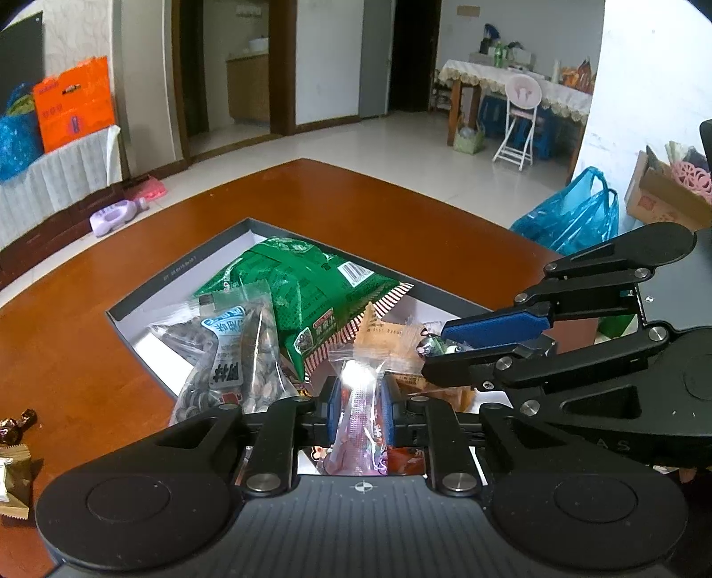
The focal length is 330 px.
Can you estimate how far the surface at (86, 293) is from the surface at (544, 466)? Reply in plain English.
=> I'd say 40.0 cm.
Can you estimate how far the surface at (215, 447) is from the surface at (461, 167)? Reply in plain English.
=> I'd say 229.8 cm.
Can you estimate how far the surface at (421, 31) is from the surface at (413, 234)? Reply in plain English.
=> I'd say 447.8 cm.
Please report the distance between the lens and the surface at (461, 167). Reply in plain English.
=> That's 203.9 cm.
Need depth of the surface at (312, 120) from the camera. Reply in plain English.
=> 257.8 cm, roughly.
